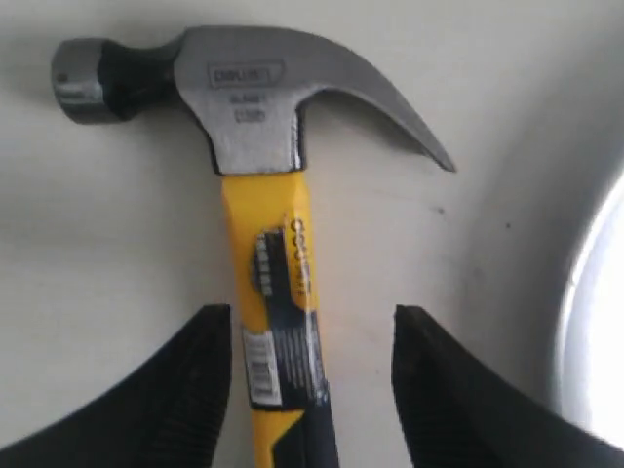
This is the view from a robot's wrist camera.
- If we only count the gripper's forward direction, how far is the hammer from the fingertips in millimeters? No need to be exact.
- Approximately 30 mm.
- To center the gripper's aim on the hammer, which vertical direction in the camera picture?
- Up, as the camera sees it.
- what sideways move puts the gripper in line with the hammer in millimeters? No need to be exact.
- Approximately 19 mm to the left.
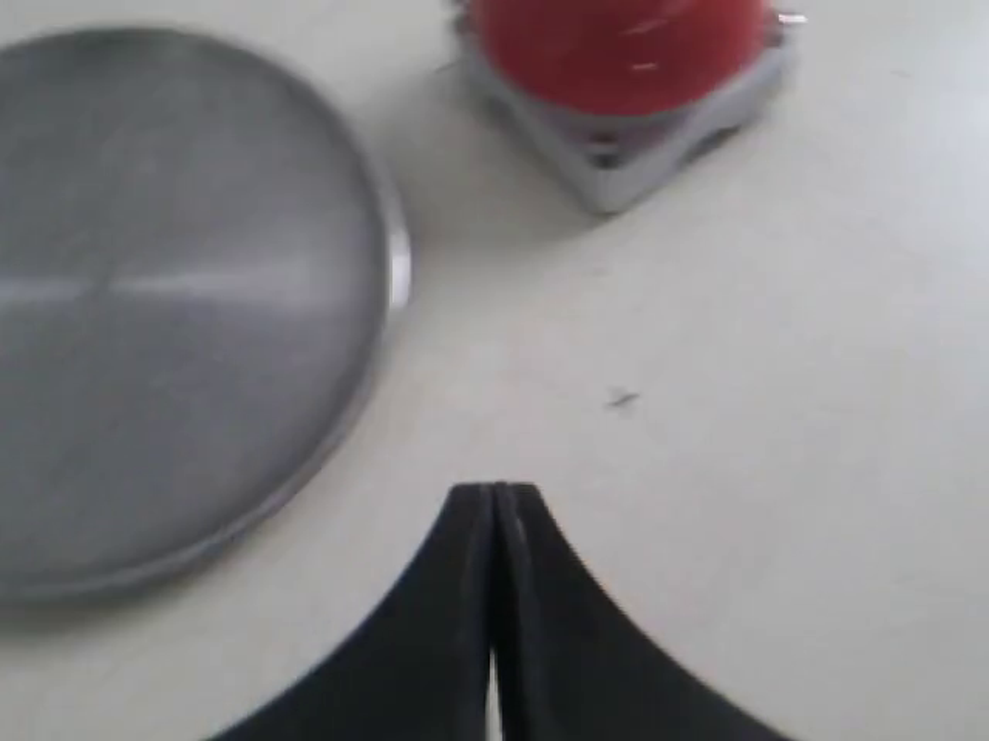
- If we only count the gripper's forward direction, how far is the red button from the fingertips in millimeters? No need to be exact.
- Approximately 123 mm.
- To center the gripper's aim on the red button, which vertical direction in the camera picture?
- Up, as the camera sees it.
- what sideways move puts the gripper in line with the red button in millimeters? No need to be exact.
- Approximately 30 mm to the right.
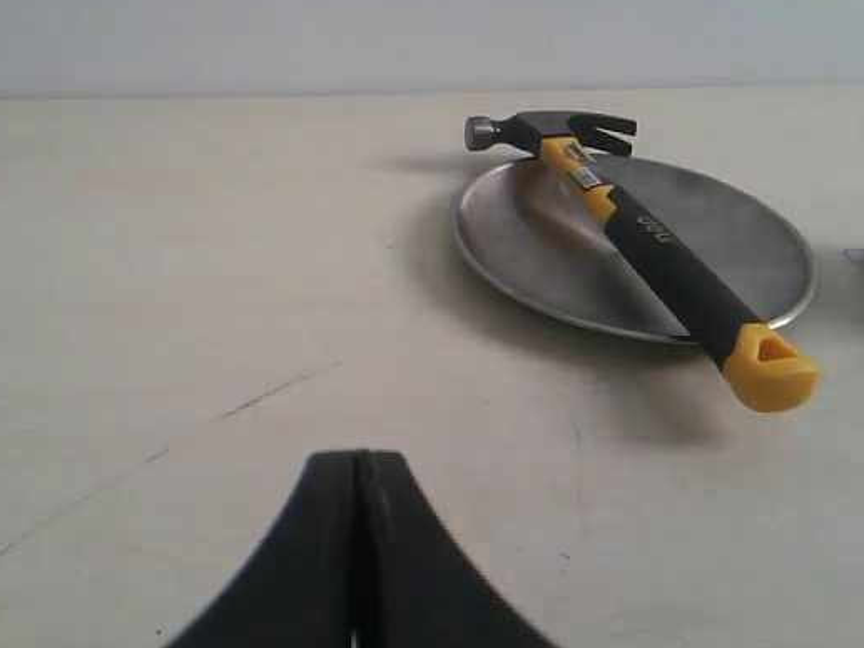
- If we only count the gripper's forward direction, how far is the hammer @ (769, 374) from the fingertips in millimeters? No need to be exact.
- Approximately 209 mm.
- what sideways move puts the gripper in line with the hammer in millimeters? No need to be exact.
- Approximately 171 mm to the right.
